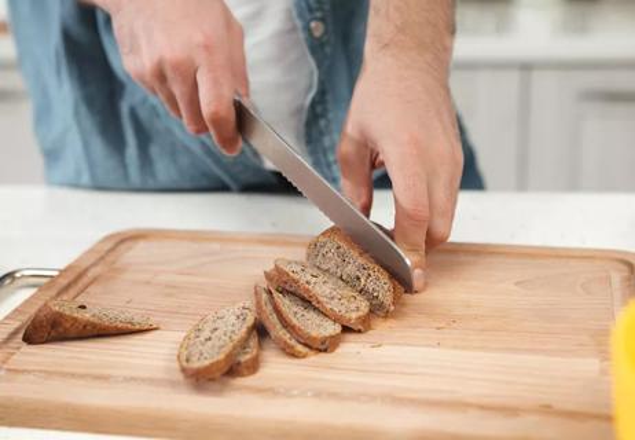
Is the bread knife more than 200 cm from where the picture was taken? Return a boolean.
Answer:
False
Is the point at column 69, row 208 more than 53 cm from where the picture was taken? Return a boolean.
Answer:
True
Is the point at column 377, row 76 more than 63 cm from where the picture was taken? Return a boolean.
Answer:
True
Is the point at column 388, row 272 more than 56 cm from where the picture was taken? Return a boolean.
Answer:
True
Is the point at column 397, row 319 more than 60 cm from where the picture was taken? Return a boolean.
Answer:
True
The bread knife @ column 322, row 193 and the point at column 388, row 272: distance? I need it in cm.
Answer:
Approx. 7.6 cm
